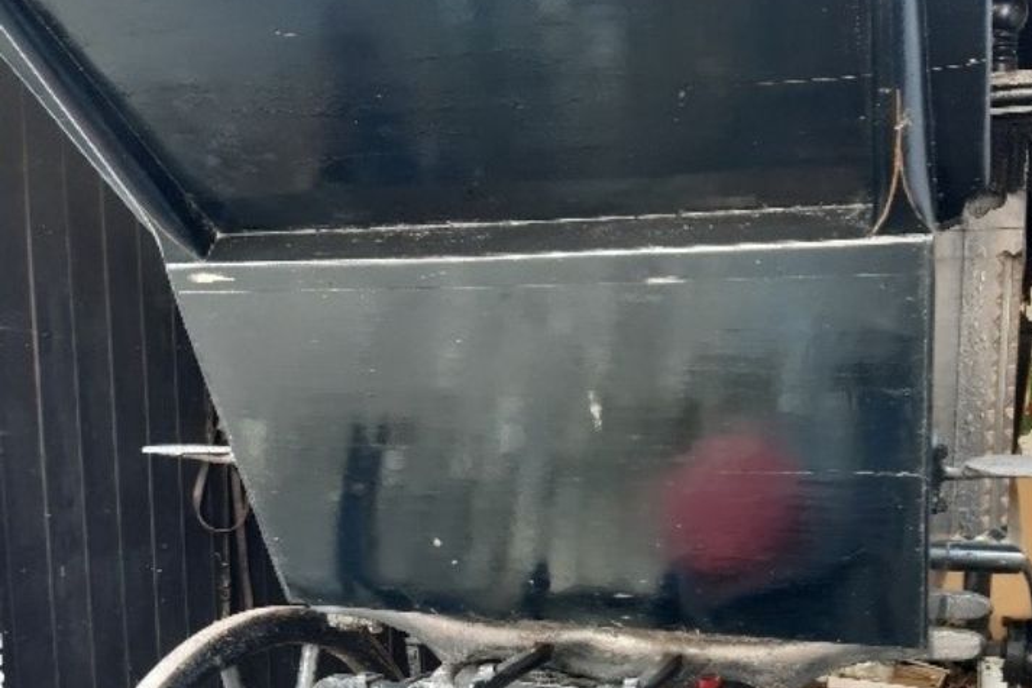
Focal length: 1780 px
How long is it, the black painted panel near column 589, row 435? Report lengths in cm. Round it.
102 centimeters
